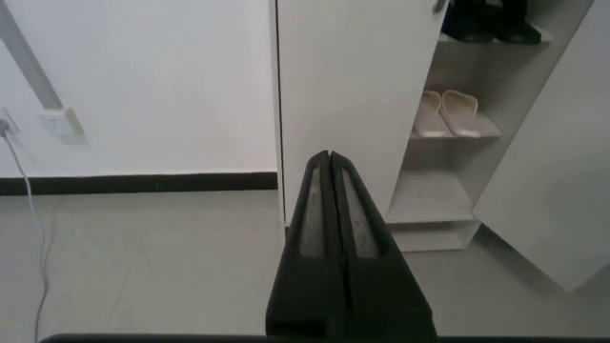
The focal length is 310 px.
Seen from the camera, the spot at [122, 190] lies further off than the spot at [590, 111] by about 45 cm.
From where the picture was taken, the spot at [419, 108] is about 68 cm away.
The distance from the camera to the spot at [103, 135] is 81 cm.
In this photo, of the spot at [418, 47] and the spot at [100, 41], the more distant one is the spot at [100, 41].
The scene depth at the spot at [537, 163] is 57 cm.
